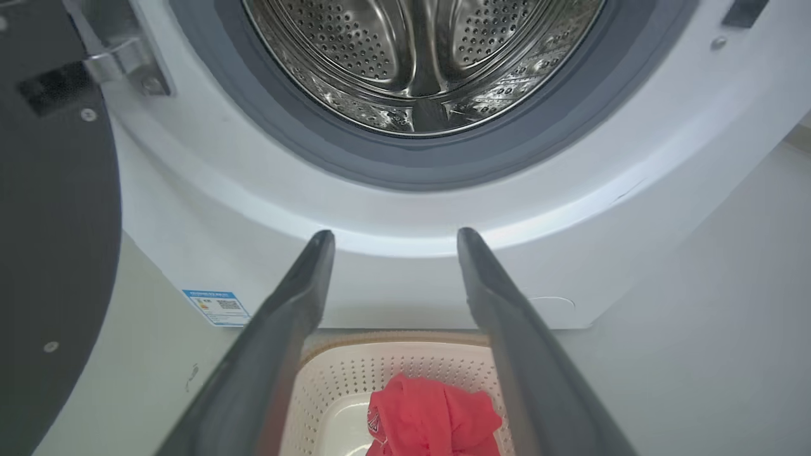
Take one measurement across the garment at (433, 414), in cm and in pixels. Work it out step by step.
Real span: about 16.5 cm
Edges: (367, 414), (497, 414)
Apparent span = 497 - 367 = 130 px
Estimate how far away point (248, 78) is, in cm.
22.9
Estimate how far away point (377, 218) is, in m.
0.34
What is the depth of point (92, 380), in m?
0.46
